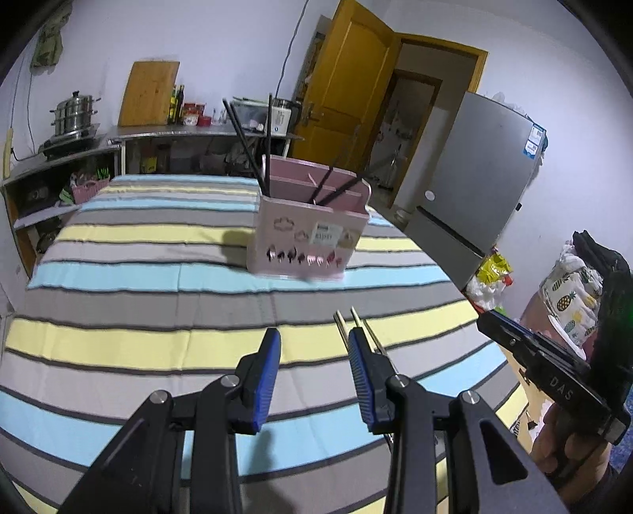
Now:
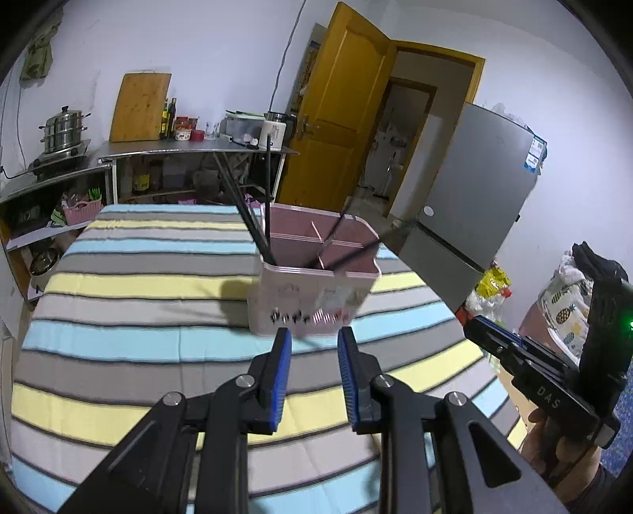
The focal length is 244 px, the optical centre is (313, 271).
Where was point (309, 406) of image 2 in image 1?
[301, 337]
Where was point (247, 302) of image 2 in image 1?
[246, 248]
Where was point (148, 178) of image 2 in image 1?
[155, 161]
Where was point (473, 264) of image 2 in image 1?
[473, 248]
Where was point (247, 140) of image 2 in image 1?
[253, 126]
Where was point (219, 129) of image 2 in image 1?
[226, 115]
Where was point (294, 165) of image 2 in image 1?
[298, 151]
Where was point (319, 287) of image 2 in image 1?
[313, 222]
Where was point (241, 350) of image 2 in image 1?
[237, 284]
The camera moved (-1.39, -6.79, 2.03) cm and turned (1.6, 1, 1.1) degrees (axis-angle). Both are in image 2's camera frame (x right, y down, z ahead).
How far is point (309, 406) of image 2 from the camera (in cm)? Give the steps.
Same point in image 1: (301, 337)
Lens distortion: too large to triangulate
Depth ≈ 23.9 cm
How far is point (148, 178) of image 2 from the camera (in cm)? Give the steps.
Same point in image 1: (155, 161)
Lens distortion: too large to triangulate
Depth ≈ 112.2 cm
